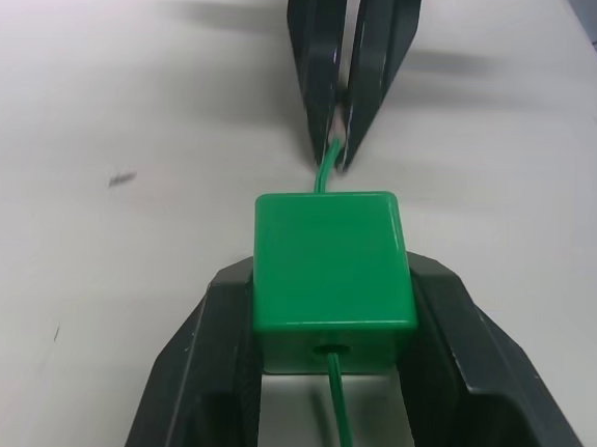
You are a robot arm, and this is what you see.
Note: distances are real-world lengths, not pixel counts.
(1) Judging from the image, how far is the spot at (412,3) from the spot at (25,367)?
Solution: around 13.2 cm
(2) How far away does the spot at (364,266) sit from the point where this was shot?
Solution: around 7.4 cm
(3) Is it the spot at (337,415) or the spot at (323,112) that's closer to the camera?
Solution: the spot at (337,415)
(4) camera-to-spot at (327,112) minus camera-to-spot at (25,367)?
Solution: around 2.6 cm
(5) If I drew a straight line from the spot at (337,415) to the spot at (327,112), how long would it be?
Solution: around 7.6 cm
(6) What's the spatial distance between the spot at (364,266) and the spot at (323,112)?
Solution: around 5.5 cm
(7) Quick one: depth of the spot at (412,3)?
Solution: around 11.2 cm
